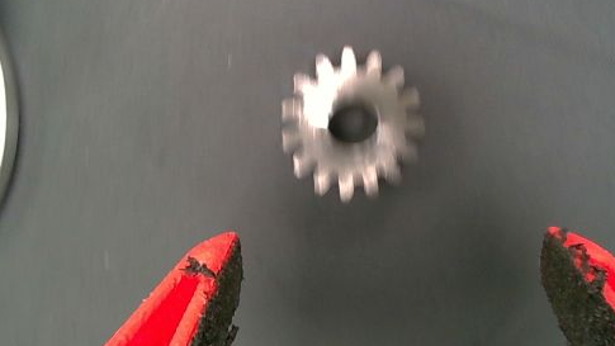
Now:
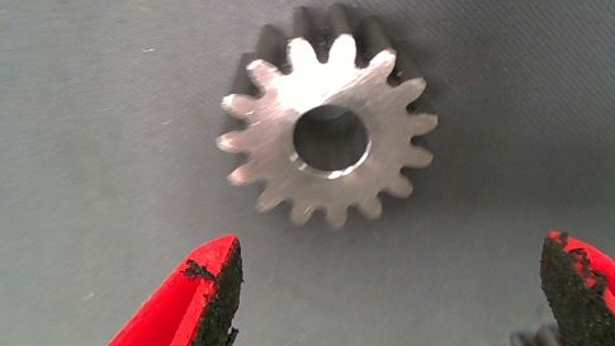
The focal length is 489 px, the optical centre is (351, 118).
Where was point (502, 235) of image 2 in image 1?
[450, 261]
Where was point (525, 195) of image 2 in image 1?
[469, 227]
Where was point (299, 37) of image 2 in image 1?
[338, 65]
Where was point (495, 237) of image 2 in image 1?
[444, 262]
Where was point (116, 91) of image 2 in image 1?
[197, 84]
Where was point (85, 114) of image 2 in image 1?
[169, 97]
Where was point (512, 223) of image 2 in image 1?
[458, 251]
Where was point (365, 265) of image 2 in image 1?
[342, 270]
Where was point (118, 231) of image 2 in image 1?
[155, 200]
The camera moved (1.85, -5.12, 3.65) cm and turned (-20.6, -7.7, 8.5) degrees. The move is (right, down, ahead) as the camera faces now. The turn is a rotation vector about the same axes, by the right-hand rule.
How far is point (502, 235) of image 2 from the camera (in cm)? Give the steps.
In image 1: (450, 261)
Lens distortion: small
With the camera's turn undone = (450, 261) rotated by (20.6, 7.7, -8.5) degrees = (524, 62)
Parallax in y = 62 - 235 = -173 px
Pixels from centre = 62 - 118 = -56 px
Depth = (focal length × move down - pixels from centre × move ahead) / parallax = (489 × (-5.12) - (-56) × 3.65) / (-173) = (-2503.68 - (-204.4)) / (-173) = -2299.28 / (-173) = 13.3 cm
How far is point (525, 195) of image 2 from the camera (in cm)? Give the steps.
In image 1: (469, 227)
Lens distortion: small
With the camera's turn undone = (469, 227) rotated by (20.6, 7.7, -8.5) degrees = (543, 26)
Parallax in y = 26 - 195 = -169 px
Pixels from centre = 26 - 118 = -92 px
Depth = (focal length × move down - pixels from centre × move ahead) / parallax = (489 × (-5.12) - (-92) × 3.65) / (-169) = (-2503.68 - (-335.8)) / (-169) = -2167.88 / (-169) = 12.8 cm
